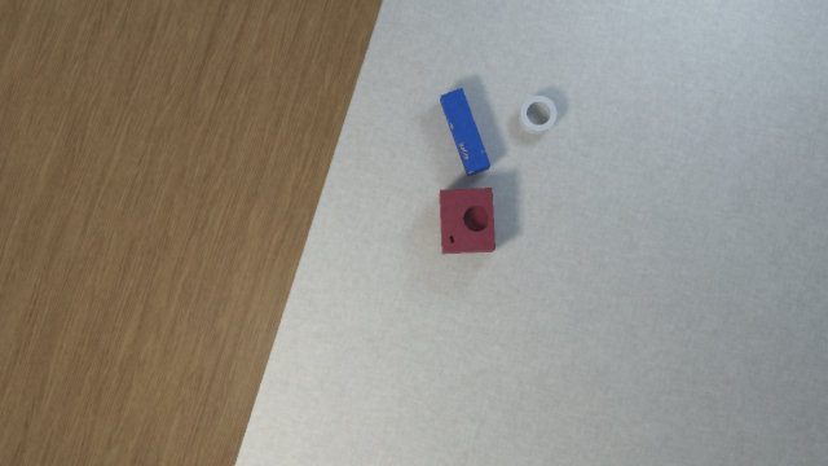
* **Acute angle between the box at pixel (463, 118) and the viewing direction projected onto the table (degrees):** 20
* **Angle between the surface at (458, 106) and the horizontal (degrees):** 0
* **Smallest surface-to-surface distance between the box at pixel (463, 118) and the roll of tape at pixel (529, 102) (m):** 0.06
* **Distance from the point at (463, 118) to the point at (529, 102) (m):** 0.09
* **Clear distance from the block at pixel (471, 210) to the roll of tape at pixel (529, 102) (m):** 0.10
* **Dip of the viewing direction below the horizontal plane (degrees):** 85
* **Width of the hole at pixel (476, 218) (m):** 0.03
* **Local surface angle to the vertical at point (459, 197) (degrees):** 90
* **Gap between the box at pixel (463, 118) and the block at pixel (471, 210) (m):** 0.02
